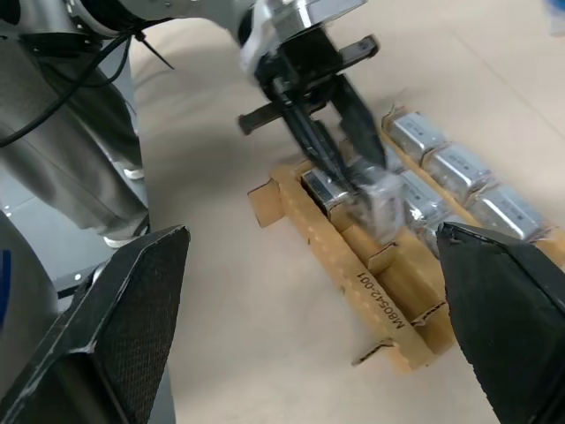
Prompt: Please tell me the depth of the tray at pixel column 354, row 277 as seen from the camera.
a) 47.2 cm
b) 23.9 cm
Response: b) 23.9 cm

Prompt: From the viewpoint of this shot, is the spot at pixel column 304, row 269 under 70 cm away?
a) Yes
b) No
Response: a) Yes

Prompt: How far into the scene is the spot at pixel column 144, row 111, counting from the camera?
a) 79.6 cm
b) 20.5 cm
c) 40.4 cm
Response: c) 40.4 cm

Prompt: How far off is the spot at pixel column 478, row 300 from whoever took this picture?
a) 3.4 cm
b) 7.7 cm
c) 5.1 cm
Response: b) 7.7 cm

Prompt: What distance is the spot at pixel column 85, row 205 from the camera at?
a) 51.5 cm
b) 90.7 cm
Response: b) 90.7 cm

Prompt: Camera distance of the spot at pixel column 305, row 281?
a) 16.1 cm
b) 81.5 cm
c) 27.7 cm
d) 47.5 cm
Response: c) 27.7 cm

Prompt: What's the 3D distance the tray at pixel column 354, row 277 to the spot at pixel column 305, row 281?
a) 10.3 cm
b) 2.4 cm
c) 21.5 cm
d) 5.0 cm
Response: d) 5.0 cm

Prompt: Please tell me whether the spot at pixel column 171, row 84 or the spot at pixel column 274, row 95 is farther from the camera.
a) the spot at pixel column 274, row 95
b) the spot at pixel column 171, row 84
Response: b) the spot at pixel column 171, row 84

